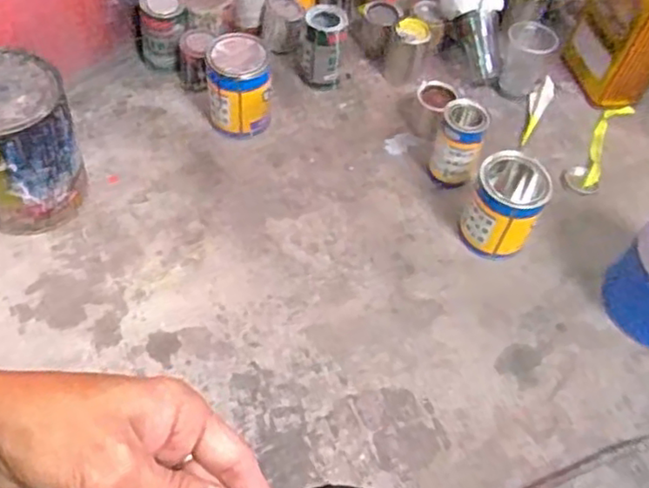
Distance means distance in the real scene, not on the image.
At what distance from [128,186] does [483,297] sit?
55.8 cm

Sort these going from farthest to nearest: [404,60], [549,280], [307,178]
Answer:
[404,60] > [307,178] > [549,280]

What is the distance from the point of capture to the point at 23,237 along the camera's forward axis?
0.933m

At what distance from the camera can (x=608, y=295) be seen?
0.939 metres

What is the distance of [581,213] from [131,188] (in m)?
0.713

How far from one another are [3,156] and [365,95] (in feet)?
2.022

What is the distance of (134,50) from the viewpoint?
3.686 feet

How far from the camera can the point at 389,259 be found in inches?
38.37

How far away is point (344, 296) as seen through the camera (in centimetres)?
93.0

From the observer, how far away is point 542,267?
3.178ft

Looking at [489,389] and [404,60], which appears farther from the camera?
[404,60]

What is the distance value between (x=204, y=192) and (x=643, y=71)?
807 millimetres

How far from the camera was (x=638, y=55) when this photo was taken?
3.795 ft

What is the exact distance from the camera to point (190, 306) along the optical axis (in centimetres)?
90.0

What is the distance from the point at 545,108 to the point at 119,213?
2.475 feet

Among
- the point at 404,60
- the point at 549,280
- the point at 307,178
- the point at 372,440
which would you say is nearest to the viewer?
the point at 372,440

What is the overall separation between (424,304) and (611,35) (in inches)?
24.99

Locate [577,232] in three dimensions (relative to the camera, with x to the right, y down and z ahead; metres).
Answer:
(0.397, -0.018, 1.027)

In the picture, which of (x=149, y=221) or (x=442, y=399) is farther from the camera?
(x=149, y=221)

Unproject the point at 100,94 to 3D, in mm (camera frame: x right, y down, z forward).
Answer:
(-380, -253, 1109)

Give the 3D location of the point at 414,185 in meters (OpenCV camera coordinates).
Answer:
(0.146, -0.096, 1.064)

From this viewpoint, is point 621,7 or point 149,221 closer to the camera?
point 149,221

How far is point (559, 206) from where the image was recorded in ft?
3.459
